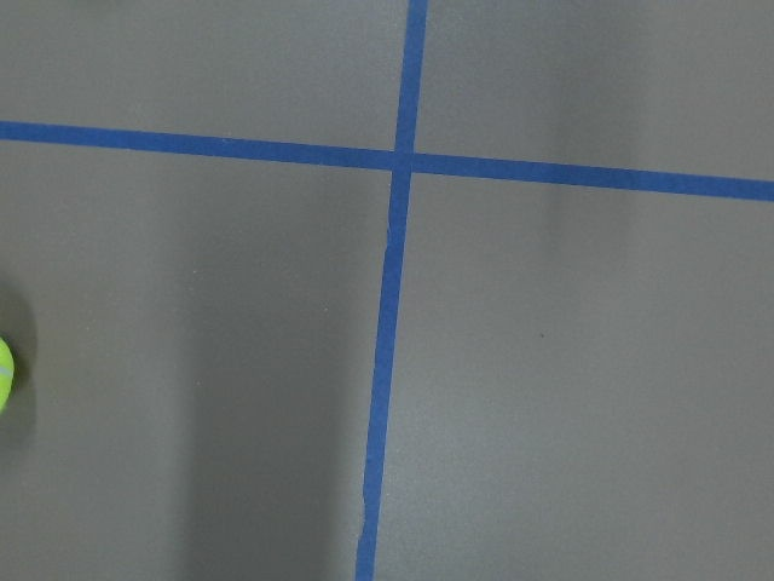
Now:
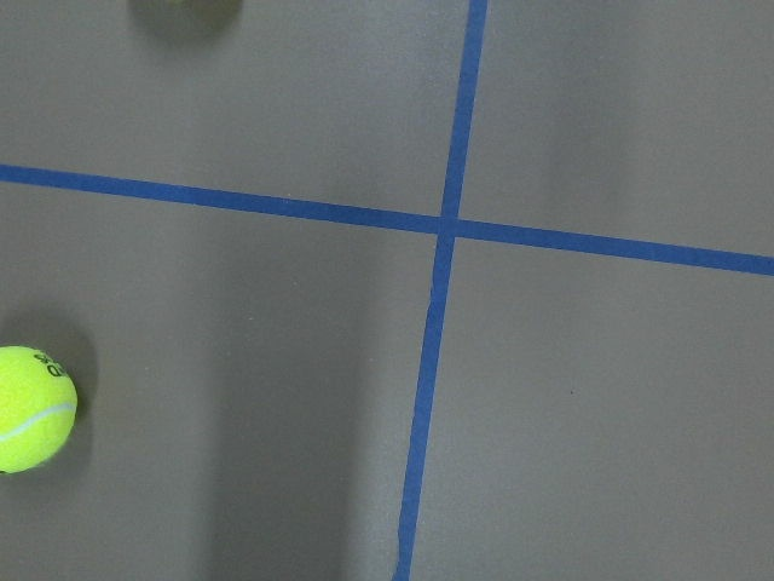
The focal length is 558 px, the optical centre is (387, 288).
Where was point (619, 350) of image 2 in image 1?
[592, 288]
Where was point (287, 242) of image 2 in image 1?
[230, 186]
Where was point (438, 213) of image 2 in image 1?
[392, 147]
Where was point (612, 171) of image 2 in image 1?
[579, 93]
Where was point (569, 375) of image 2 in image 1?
[538, 318]
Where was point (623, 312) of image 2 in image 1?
[595, 247]
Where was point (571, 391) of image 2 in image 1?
[541, 335]
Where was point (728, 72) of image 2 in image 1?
out of view
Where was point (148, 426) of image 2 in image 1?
[92, 390]
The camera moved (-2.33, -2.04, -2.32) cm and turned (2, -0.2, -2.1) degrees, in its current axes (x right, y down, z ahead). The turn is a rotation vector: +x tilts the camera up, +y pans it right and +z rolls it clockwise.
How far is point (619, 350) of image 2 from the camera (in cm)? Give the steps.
In image 1: (592, 288)
Lens distortion: small
Without the rotation = (592, 288) rotated by (-2, 0.2, 2.1) degrees = (594, 315)
Shift in y = 315 - 350 = -35 px
Pixels from centre = 315 - 288 = 27 px
Depth = (focal length × move down - pixels from centre × move ahead) / shift = (558 × (-2.04) - 27 × (-2.32)) / (-35) = (-1138.32 - (-62.64)) / (-35) = -1075.68 / (-35) = 30.7 cm
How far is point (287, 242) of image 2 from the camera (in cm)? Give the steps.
In image 1: (230, 186)
Lens distortion: small
Without the rotation = (230, 186) rotated by (-2, 0.2, 2.1) degrees = (236, 200)
Shift in x = 236 - 287 = -51 px
Pixels from centre = 236 - 387 = -151 px
Depth = (focal length × move right - pixels from centre × move ahead) / shift = (558 × (-2.33) - (-151) × (-2.32)) / (-51) = (-1300.14 - 350.32) / (-51) = -1650.46 / (-51) = 32.4 cm
